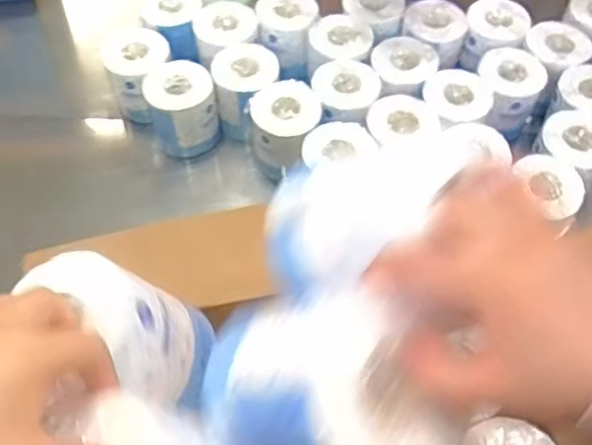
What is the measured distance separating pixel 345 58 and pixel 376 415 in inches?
28.75

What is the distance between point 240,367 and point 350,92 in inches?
25.59

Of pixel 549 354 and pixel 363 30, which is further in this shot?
pixel 363 30

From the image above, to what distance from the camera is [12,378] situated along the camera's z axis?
0.268m

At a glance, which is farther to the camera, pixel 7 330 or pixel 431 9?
pixel 431 9

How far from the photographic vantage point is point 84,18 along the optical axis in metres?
1.219

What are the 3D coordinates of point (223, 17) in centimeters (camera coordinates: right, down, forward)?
(-11.5, -32.7, 99.0)

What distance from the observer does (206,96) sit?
903 mm

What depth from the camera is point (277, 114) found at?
88.3 cm

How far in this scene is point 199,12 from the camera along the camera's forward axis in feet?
3.265

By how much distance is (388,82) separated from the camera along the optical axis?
91.7cm

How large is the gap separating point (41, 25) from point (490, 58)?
84.2 cm

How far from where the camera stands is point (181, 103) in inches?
35.11

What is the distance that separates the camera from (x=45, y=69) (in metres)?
1.222

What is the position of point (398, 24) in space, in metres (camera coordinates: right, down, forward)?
(0.166, -0.320, 1.002)

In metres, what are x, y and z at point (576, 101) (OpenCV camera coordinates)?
(0.403, -0.173, 0.890)

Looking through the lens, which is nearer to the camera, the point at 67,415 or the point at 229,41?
the point at 67,415

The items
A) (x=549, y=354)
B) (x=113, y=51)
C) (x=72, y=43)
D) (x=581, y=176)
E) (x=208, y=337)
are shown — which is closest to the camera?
(x=549, y=354)

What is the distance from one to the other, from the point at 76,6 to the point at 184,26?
1.173 ft

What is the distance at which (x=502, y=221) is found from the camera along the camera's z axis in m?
0.296

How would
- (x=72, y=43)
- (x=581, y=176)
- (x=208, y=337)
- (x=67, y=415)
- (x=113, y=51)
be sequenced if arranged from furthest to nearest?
(x=72, y=43)
(x=113, y=51)
(x=581, y=176)
(x=208, y=337)
(x=67, y=415)

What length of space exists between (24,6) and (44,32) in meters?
0.058

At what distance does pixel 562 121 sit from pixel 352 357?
28.21 inches
